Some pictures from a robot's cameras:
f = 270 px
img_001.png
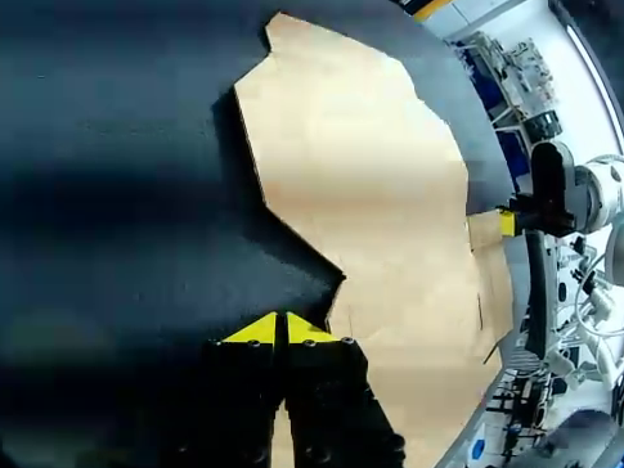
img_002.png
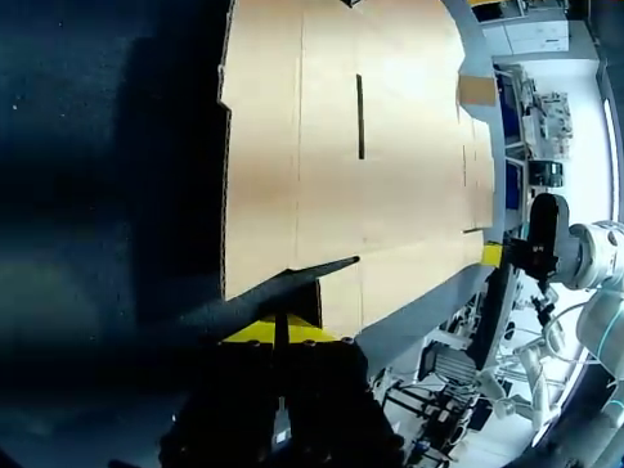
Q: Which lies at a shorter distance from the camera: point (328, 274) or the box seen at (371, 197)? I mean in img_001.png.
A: point (328, 274)
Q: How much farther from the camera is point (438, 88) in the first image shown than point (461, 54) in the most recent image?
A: 5.3 cm
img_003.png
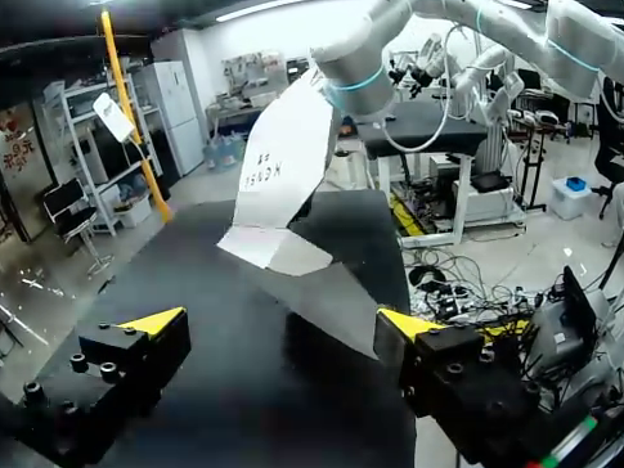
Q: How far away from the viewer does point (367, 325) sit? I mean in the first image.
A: around 14.0 cm
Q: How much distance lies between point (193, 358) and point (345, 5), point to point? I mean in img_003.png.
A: around 525.8 cm
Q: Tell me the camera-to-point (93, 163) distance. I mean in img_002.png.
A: around 5.5 cm
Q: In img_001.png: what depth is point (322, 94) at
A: around 15.3 cm
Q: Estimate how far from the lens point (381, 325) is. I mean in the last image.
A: around 11.1 cm
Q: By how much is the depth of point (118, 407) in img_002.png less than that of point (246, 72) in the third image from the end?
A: 6.1 cm
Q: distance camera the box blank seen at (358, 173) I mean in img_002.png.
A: around 12.3 cm
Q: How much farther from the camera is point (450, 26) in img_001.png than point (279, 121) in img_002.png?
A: 267.4 cm
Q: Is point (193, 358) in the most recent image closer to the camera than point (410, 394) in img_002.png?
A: yep
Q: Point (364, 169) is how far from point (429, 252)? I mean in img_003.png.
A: around 94.8 cm
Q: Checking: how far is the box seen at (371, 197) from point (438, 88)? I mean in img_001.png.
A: around 28.3 cm
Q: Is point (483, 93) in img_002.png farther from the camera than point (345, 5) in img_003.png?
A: nope
